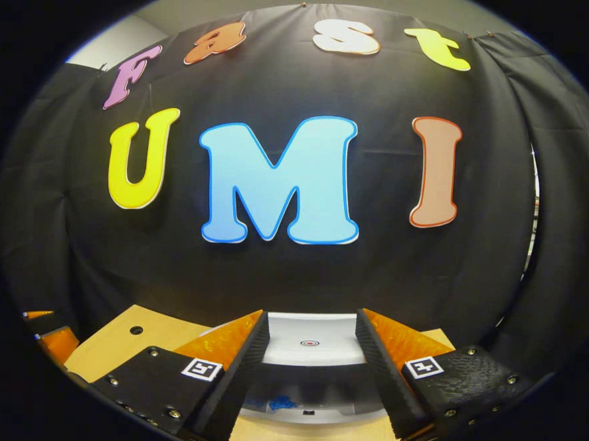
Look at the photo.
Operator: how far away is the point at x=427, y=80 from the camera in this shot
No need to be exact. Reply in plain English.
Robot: The point at x=427, y=80 has a depth from the camera of 34 cm.
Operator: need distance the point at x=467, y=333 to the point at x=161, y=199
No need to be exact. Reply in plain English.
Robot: The 3D distance between the point at x=467, y=333 and the point at x=161, y=199 comes to 100 cm.
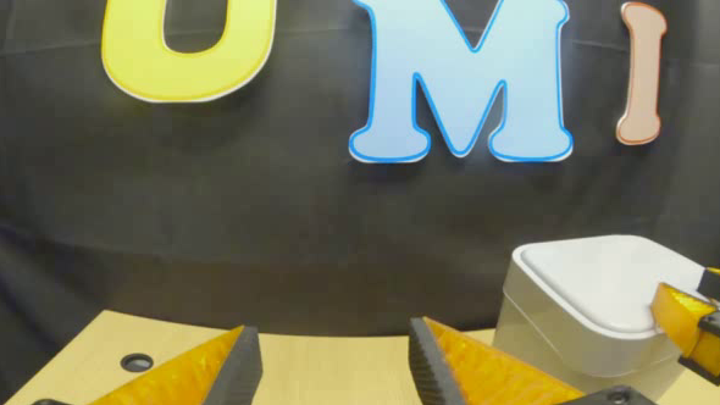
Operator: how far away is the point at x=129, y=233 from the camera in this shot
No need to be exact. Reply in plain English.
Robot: The point at x=129, y=233 has a depth from the camera of 60 cm.
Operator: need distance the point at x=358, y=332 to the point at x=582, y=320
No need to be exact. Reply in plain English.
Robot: The 3D distance between the point at x=358, y=332 and the point at x=582, y=320 comes to 49 cm.
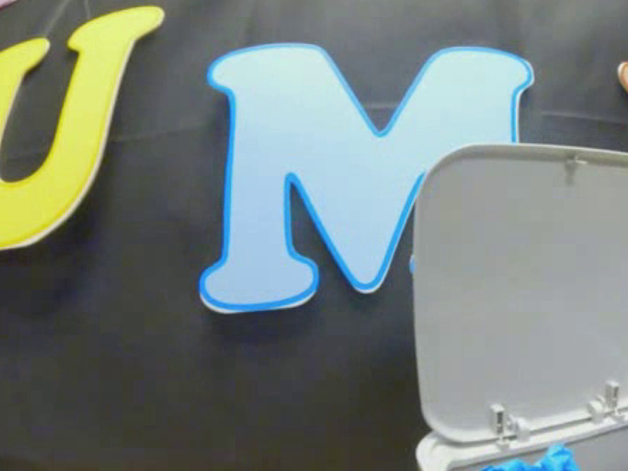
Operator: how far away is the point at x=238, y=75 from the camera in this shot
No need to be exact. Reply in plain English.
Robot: The point at x=238, y=75 has a depth from the camera of 53 cm.
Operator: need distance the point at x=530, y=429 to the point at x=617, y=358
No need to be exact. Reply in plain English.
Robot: The 3D distance between the point at x=530, y=429 and the point at x=617, y=358 comes to 10 cm.
